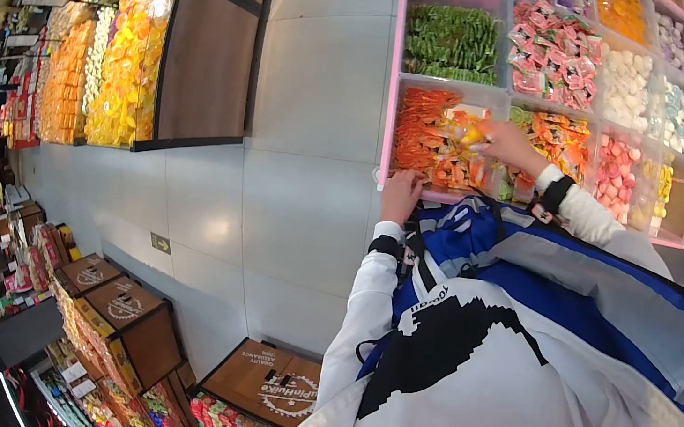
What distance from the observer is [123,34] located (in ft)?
2.769

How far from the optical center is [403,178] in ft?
1.890

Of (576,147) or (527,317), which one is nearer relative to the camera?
(527,317)

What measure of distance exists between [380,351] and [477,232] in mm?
223

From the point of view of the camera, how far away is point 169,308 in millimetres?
2225

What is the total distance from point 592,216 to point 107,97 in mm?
1745

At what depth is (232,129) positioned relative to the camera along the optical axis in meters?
1.409

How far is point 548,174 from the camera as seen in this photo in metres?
0.366

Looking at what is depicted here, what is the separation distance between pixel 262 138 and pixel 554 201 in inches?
59.86

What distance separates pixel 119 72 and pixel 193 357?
2516 millimetres

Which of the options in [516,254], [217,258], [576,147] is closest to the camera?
[516,254]

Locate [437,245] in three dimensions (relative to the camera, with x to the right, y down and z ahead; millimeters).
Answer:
(150, 51, 432)

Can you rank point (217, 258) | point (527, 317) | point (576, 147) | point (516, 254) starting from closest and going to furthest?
point (527, 317)
point (516, 254)
point (576, 147)
point (217, 258)

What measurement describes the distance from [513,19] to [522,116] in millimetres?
234

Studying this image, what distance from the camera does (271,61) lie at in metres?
1.460

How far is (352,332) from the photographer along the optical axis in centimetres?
39.3

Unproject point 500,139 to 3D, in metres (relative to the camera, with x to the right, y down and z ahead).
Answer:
(0.282, -0.129, 0.442)

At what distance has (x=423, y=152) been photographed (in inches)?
26.56

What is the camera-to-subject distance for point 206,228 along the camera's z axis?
1.851 metres

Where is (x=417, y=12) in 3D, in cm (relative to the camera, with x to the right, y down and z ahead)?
(18.6, -50.5, 57.6)

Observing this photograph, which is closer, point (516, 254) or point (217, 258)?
point (516, 254)

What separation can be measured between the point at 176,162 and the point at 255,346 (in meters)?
1.435
